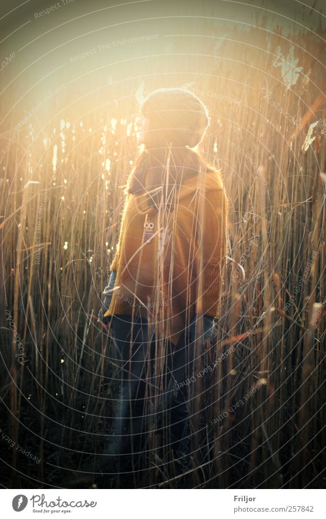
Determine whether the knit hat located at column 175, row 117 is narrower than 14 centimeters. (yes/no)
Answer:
no
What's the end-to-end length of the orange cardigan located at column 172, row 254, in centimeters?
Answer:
70.2 centimeters
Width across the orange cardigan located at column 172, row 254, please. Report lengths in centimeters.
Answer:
47.1 centimeters
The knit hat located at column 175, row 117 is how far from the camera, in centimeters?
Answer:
244.9 centimeters
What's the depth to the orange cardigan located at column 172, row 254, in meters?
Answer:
2.483 meters
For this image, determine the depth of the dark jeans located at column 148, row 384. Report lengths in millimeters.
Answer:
2518 millimeters
